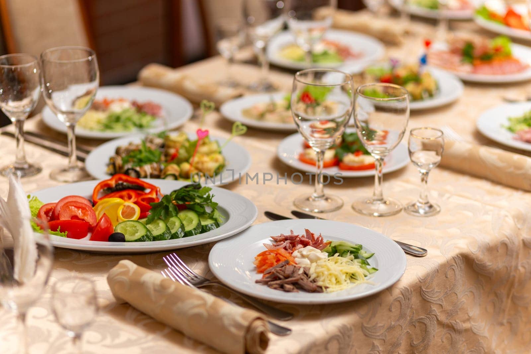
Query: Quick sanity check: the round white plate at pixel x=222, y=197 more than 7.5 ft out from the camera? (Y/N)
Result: N
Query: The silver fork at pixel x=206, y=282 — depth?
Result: 3.5 ft
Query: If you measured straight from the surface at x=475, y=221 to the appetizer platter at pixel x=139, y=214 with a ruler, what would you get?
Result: 1.4 ft
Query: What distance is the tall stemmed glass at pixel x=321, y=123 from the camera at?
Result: 4.0 ft
